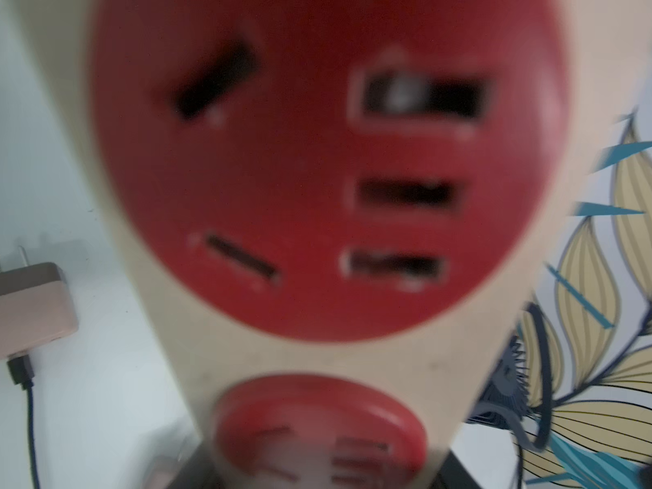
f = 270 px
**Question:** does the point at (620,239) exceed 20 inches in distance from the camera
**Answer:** Nope

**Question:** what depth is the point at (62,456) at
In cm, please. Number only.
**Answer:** 17.0

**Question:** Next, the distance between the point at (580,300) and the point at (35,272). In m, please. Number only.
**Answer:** 0.571

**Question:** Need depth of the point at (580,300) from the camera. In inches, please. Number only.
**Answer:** 15.0

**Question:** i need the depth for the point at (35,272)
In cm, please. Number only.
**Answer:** 16.6

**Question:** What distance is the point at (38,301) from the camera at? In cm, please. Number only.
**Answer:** 16.4

